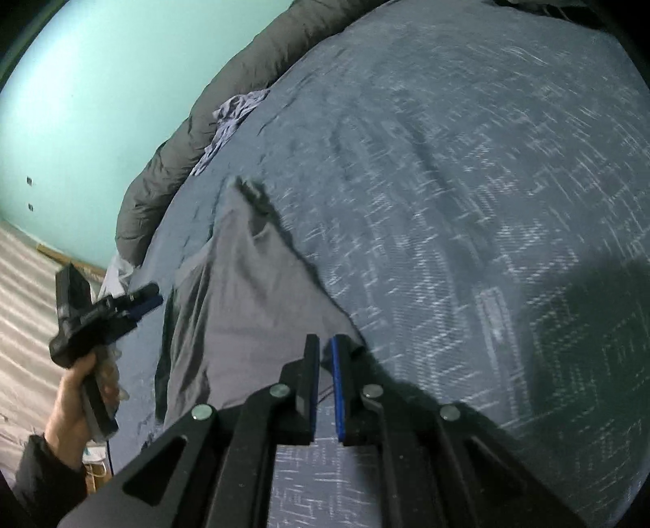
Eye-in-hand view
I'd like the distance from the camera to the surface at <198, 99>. 67.0 cm
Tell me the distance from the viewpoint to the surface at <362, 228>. 14.1 cm
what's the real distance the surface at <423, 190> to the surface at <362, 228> 4.2 cm
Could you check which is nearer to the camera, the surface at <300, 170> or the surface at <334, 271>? The surface at <334, 271>
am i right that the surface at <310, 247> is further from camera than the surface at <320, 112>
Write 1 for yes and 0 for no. 0
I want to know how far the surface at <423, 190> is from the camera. 11.9 cm
